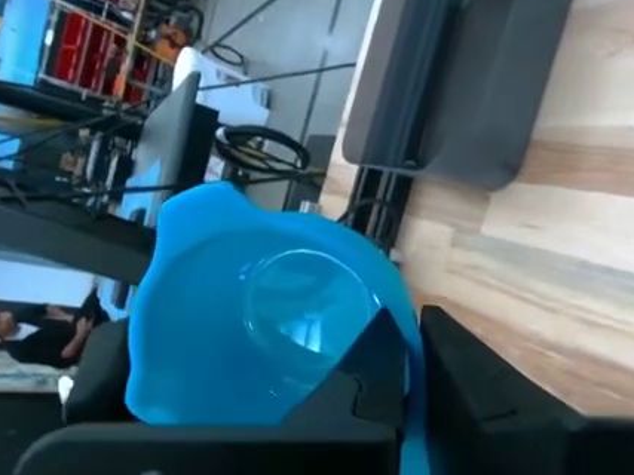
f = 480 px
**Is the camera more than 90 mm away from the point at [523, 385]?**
no

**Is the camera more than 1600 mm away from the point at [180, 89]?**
no

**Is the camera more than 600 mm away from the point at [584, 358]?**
no

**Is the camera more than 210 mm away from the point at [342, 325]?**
no

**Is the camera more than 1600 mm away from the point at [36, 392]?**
yes

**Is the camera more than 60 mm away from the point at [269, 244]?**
yes

